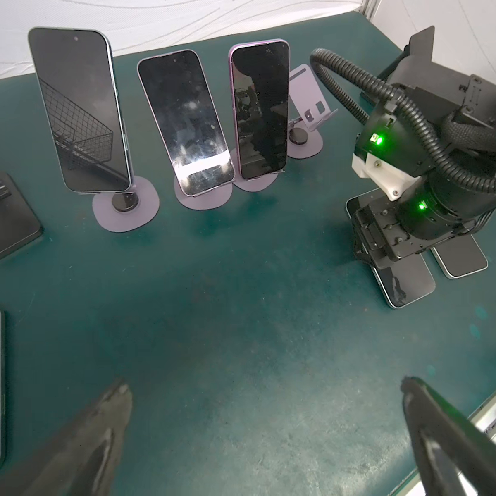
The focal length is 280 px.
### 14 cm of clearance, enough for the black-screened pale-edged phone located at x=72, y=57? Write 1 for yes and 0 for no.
1

